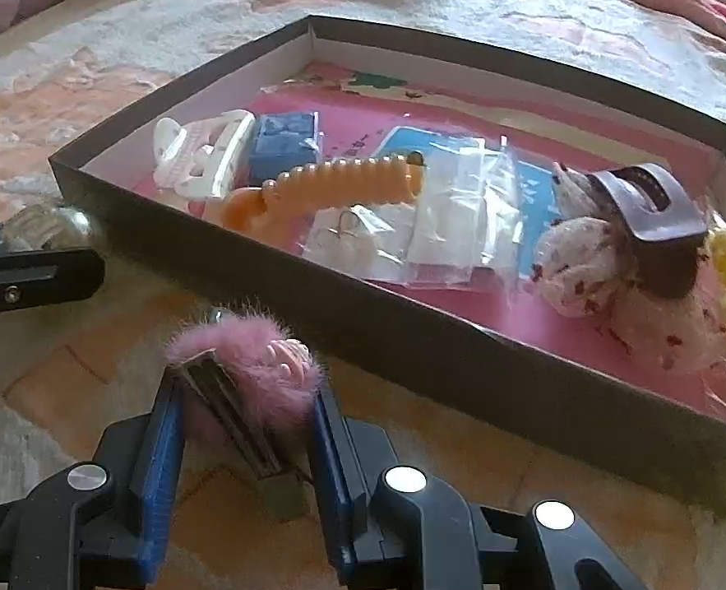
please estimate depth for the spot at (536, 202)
approx. 8.8 inches
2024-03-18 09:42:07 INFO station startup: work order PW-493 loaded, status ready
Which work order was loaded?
The work order loaded was PW-493.
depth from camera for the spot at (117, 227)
approx. 6.8 inches
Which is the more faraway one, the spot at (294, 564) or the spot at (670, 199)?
the spot at (670, 199)
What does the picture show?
A black robot gripper holds a fluffy pink hair clip in front of a shallow open box containing hair accessories and small plastic packets, all on a patterned cloth.
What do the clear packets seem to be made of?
They seem to be made of thin, see-through plastic.
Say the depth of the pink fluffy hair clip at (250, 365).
approx. 4.1 inches
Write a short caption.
A gripper holds a fuzzy clip beside an open tray of small accessories.
